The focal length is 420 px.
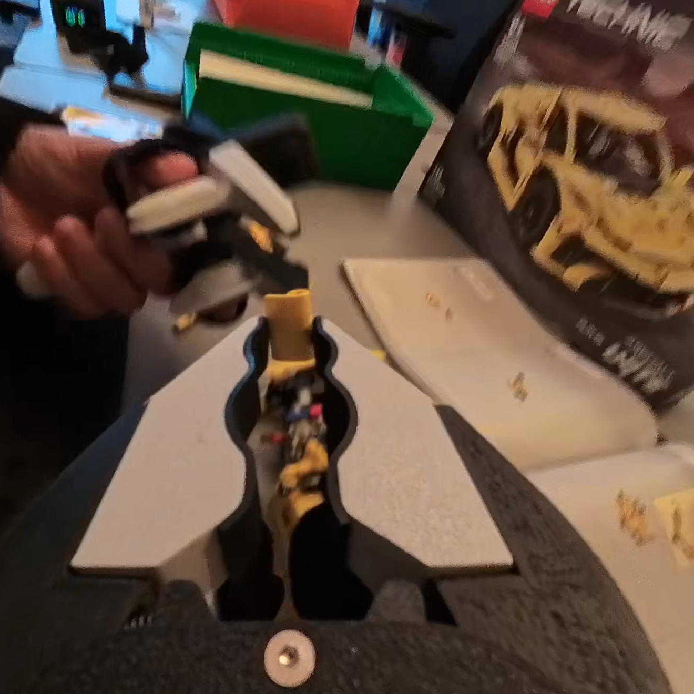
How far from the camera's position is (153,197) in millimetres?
168

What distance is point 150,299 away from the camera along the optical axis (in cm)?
33.7

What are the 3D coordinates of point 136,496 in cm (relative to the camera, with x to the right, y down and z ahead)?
(-3.7, 2.6, 6.8)

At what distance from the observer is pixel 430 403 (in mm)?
98

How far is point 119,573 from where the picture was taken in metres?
0.057

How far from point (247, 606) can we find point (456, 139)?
552mm

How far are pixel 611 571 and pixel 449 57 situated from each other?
1266 millimetres

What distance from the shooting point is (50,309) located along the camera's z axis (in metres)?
0.276

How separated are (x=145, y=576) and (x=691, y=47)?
0.509 meters

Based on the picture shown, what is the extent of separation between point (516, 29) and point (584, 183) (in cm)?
18.7

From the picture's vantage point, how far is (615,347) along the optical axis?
44.1cm

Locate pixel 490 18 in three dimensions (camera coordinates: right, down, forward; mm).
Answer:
(334, -795, 1128)

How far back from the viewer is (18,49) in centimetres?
58.0

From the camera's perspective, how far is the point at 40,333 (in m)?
0.254

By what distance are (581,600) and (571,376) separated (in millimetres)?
375

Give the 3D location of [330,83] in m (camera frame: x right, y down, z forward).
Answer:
(-0.033, -0.395, 0.664)

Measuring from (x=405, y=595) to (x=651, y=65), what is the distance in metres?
0.494

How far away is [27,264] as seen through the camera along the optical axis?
0.207 metres
